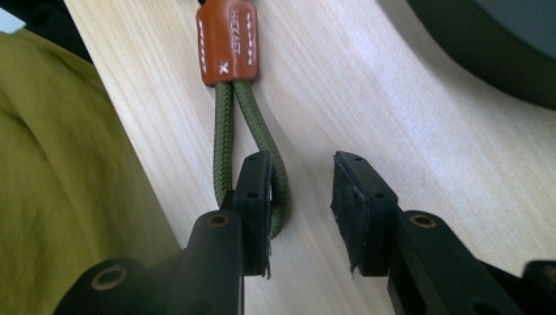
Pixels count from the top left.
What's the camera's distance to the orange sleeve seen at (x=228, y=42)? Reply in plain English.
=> Somewhere near 4.5in.
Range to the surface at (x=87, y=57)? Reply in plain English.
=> About 8.7in.
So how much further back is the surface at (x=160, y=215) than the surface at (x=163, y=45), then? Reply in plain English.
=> I'd say 2.1in.
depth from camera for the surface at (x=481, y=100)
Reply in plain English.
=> Roughly 4.1in from the viewpoint.
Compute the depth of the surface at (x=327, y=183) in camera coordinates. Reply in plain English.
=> About 4.7in from the camera.
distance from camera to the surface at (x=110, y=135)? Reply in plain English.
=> It's about 7.3in away.
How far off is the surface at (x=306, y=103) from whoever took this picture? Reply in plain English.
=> Roughly 4.7in from the viewpoint.
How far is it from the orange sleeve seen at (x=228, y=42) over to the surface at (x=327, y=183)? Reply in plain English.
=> Around 2.7in, point to point.
